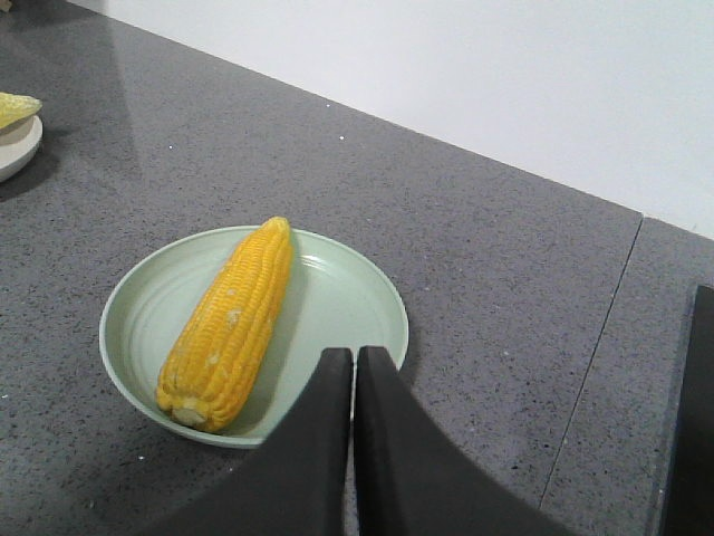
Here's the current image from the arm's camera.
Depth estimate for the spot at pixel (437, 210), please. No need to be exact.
20 inches

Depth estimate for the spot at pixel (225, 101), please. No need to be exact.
27 inches

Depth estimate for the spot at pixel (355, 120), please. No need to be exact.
26 inches

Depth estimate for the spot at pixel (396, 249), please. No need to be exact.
18 inches

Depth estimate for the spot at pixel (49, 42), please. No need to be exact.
30 inches

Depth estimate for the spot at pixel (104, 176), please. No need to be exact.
20 inches

